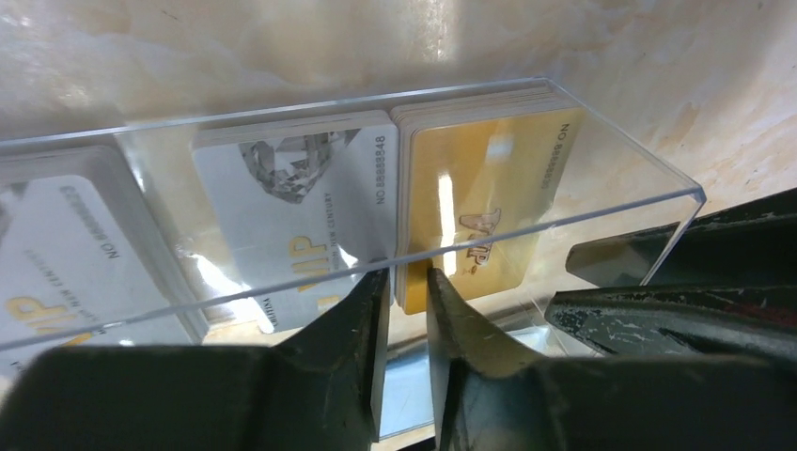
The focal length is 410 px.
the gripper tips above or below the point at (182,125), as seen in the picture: below
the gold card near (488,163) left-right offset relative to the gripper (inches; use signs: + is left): -1
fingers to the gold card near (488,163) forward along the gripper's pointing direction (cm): 1
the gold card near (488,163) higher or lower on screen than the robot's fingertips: higher
